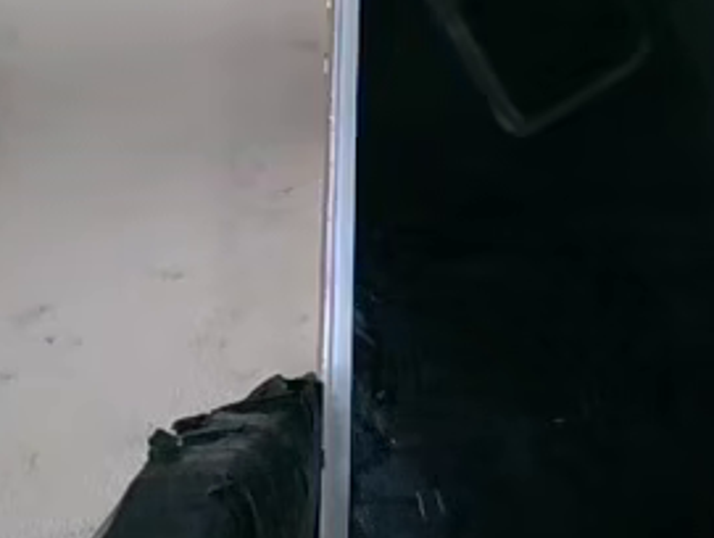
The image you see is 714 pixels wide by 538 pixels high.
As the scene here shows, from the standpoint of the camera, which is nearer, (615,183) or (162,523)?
(162,523)

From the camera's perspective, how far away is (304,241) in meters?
0.123

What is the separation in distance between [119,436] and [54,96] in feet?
0.156

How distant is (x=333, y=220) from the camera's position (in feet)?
0.375

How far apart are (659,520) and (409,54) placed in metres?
0.061

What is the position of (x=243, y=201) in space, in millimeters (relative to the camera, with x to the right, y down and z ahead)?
(-13, -8, 127)

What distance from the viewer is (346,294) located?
10.8 cm

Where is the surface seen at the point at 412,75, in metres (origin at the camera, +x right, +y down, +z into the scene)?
(0.007, -0.022, 0.121)

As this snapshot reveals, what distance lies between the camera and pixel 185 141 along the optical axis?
13.2 centimetres

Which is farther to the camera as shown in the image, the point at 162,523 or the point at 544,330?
the point at 544,330

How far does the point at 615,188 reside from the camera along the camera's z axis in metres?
0.111

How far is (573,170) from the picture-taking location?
112 millimetres

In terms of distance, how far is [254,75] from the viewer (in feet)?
0.447

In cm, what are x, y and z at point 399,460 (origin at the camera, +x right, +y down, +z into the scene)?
(0.4, 1.8, 9.7)

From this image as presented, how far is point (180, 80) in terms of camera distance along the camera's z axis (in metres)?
0.137

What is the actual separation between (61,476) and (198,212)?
34 millimetres

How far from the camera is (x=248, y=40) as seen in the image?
0.457 feet

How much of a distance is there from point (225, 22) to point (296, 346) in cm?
4.8

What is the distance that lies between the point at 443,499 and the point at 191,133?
0.197 feet
